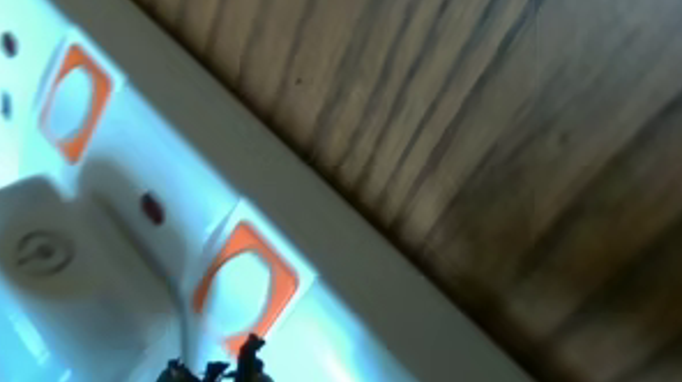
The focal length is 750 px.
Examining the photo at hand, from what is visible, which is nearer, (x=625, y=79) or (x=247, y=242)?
(x=625, y=79)

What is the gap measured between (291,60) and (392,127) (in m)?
0.024

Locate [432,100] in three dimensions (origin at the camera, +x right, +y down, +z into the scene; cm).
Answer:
(1.4, -1.4, 11.7)

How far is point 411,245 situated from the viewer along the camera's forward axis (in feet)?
0.432

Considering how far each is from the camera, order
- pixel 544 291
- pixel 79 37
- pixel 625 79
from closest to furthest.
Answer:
pixel 625 79, pixel 544 291, pixel 79 37

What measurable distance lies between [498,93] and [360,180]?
0.110ft

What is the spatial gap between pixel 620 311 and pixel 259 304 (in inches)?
2.18

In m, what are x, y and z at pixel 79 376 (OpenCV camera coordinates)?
(-0.043, 0.030, 0.120)

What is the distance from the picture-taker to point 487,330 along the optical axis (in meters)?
0.127

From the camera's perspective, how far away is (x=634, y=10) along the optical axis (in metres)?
0.093

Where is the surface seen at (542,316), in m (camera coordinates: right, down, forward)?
(0.030, 0.019, 0.119)

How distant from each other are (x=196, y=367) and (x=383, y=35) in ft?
0.234

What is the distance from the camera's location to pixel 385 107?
0.124m

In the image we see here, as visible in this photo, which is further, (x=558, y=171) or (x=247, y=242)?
(x=247, y=242)

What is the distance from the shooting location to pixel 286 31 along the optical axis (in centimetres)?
13.2

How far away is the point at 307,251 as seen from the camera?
0.413ft

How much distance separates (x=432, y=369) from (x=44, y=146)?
0.096m

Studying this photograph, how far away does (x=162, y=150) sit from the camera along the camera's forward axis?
0.446ft

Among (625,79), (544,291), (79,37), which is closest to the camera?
(625,79)

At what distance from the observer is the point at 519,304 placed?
12.1cm

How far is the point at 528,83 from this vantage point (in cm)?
10.6
